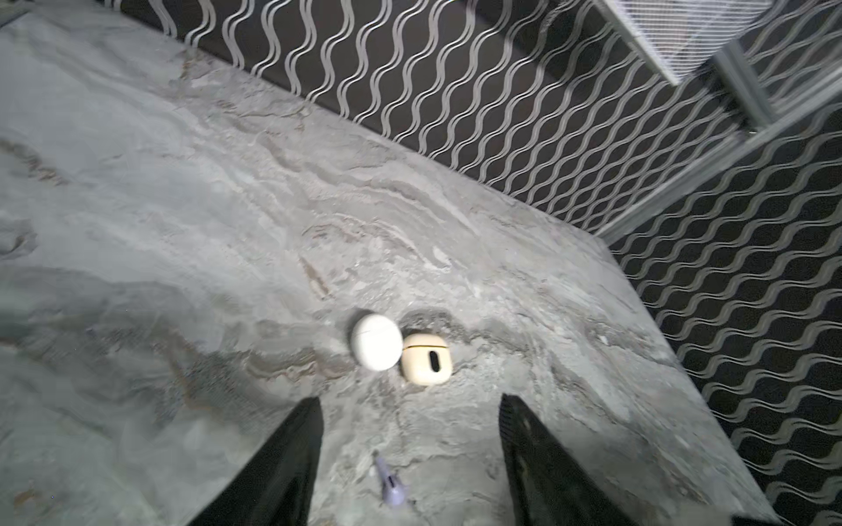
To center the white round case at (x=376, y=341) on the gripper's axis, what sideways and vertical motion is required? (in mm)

The gripper should go 31 mm to the left and 104 mm down.

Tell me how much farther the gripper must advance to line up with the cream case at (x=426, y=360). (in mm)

Roughly 143 mm ahead of the tips.

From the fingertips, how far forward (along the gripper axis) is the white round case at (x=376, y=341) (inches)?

Around 5.6 in to go.

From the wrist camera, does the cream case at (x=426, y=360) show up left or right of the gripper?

My answer: right.

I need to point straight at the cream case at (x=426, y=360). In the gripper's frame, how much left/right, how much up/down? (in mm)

The sideways and vertical offset from the gripper's axis to the cream case at (x=426, y=360) is 14 mm to the right and 128 mm down.

